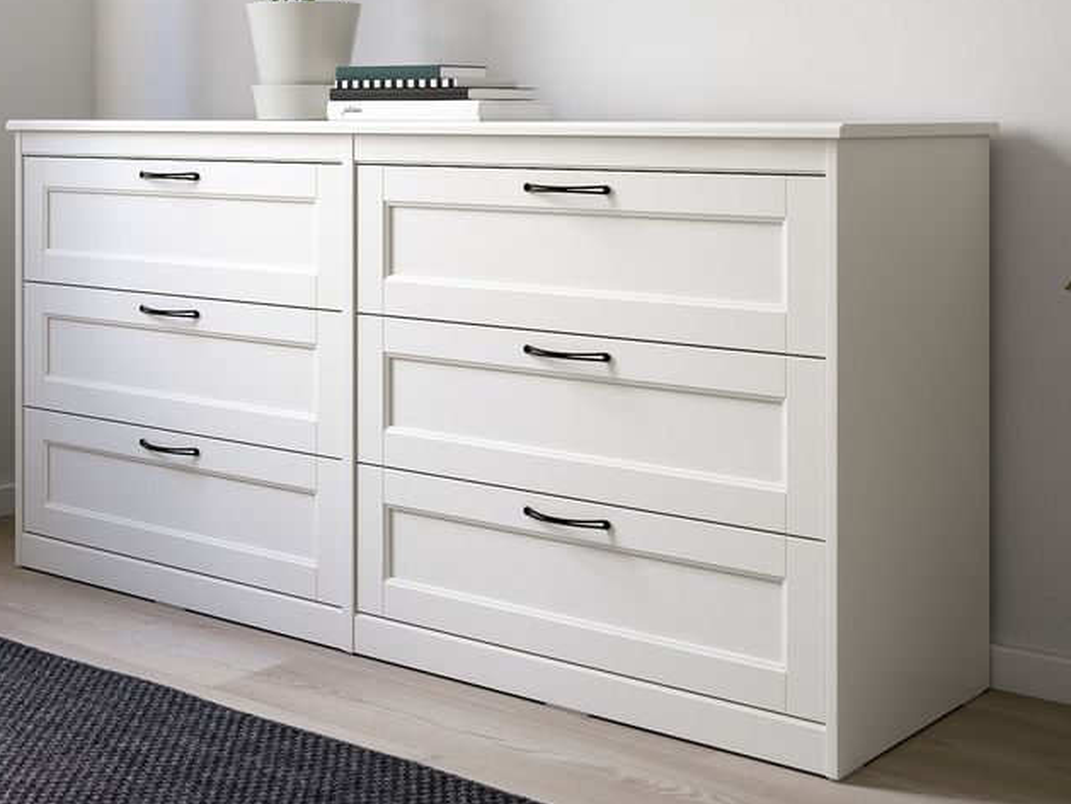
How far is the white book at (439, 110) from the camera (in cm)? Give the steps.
Opposite edges: (328, 110), (550, 110)
Real size ≈ 35.9 cm
Size in the image = 550 - 328 = 222 px
Focal length ≈ 1570 px
Distance from the camera = focal length · real size / size in the image = 1570 · 35.9 / 222 = 253.9 cm
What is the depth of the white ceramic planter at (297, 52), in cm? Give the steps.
Opposite edges: (303, 0), (303, 120)
Real size ≈ 22.0 cm
Size in the image = 120 - 0 = 120 px
Distance from the camera = focal length · real size / size in the image = 1570 · 22.0 / 120 = 287.8 cm
